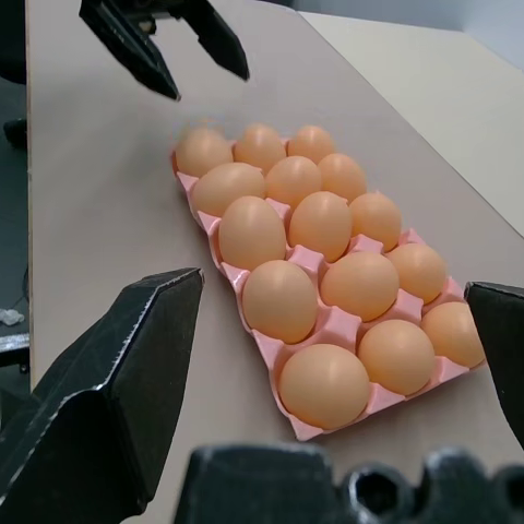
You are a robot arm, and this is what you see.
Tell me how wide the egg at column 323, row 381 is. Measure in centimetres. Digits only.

4.1

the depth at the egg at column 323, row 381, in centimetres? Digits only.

19.1

